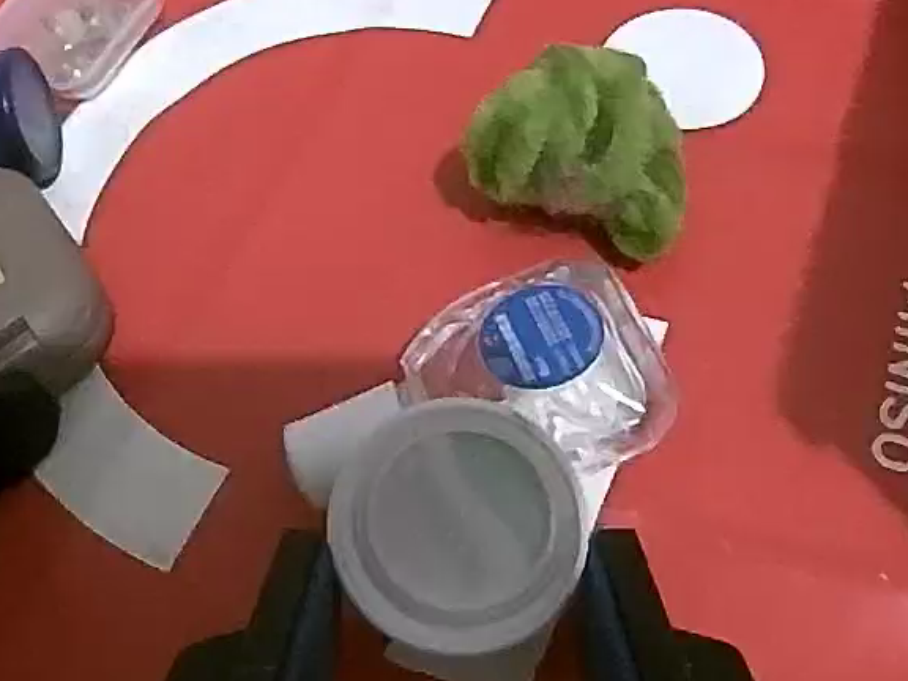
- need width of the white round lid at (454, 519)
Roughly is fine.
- 3 centimeters
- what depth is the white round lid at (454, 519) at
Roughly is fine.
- 12 centimeters
